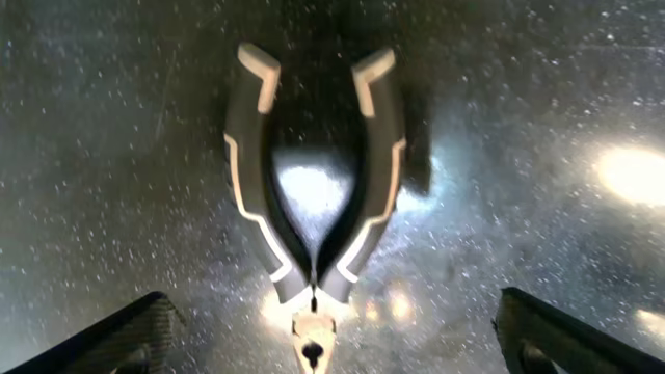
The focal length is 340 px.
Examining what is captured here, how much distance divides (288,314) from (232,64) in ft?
0.344

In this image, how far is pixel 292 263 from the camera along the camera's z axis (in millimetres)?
120

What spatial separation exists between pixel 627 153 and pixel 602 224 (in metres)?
0.031

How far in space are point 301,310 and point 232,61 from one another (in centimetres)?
10.2

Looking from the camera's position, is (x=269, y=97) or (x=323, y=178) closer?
(x=269, y=97)

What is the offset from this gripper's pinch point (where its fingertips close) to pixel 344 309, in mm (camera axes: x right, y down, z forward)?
(8, 18, 53)

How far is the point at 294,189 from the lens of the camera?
12.4cm

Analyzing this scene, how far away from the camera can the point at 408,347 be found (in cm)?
16.1

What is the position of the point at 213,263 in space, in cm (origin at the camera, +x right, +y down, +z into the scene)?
(-4.6, 3.1, 13.7)

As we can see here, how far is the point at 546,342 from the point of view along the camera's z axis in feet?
0.243

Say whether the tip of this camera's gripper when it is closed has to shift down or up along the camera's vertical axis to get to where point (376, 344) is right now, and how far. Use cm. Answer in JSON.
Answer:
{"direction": "down", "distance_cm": 3.8}

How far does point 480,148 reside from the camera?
0.120 metres

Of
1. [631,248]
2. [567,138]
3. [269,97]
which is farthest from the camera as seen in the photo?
[631,248]

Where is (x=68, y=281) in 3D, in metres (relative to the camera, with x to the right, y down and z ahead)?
(-0.107, 0.039, 0.138)

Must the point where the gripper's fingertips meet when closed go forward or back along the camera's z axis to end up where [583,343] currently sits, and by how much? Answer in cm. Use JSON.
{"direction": "back", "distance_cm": 3.0}

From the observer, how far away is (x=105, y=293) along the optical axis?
141 millimetres

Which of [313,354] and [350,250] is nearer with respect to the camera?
[350,250]

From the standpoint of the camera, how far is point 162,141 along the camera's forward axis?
0.116 metres

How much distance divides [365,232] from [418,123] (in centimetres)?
4.1

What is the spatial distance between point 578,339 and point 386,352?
0.356 ft

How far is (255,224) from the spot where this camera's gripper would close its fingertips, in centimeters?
3.7

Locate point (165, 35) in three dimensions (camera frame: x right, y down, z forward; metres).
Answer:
(-0.049, -0.046, 0.102)

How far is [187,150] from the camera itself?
0.117 metres

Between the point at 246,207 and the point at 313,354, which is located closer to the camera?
the point at 246,207

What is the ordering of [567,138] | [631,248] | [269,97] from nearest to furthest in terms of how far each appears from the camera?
[269,97]
[567,138]
[631,248]

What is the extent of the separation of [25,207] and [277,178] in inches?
3.81

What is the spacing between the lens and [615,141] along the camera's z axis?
0.400 ft
